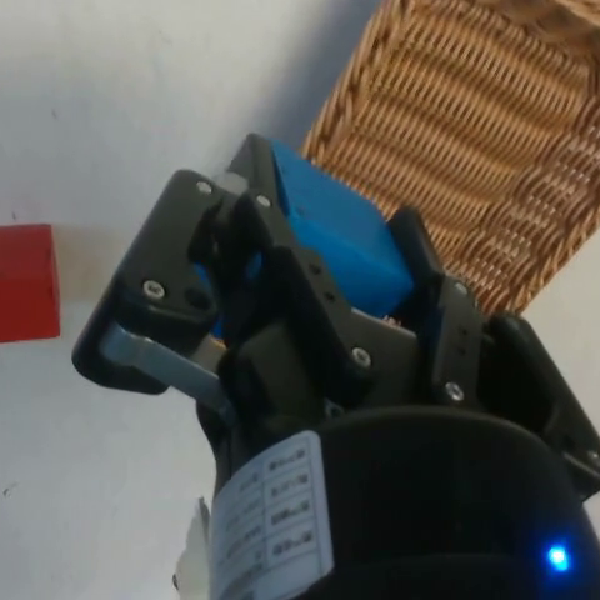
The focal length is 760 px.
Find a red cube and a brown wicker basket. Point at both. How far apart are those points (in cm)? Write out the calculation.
Red cube: pixel (8, 268), depth ≈ 41.6 cm
Brown wicker basket: pixel (479, 113), depth ≈ 43.8 cm
Difference across the image ≈ 27.9 cm
Depth difference = 43.8 - 41.6 = 2.2 cm
Total distance = sqrt(difference across the image^2 + depth difference^2) = sqrt(27.9^2 + 2.2^2) = 28.0 cm
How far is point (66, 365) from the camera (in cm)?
52.2
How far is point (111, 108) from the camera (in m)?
0.414
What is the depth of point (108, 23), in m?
0.386
